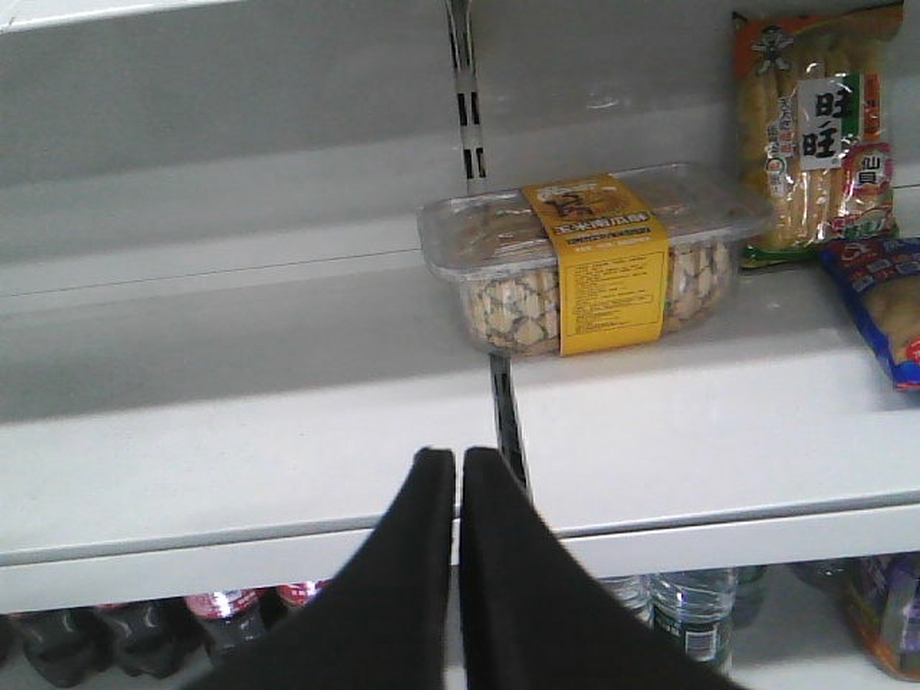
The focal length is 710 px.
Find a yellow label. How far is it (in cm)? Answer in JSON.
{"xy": [608, 237], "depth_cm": 50.5}
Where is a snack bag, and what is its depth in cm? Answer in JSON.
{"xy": [812, 147], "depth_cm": 62.3}
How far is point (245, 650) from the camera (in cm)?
6.4
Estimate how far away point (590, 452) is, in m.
0.430
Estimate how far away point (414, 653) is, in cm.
6.3
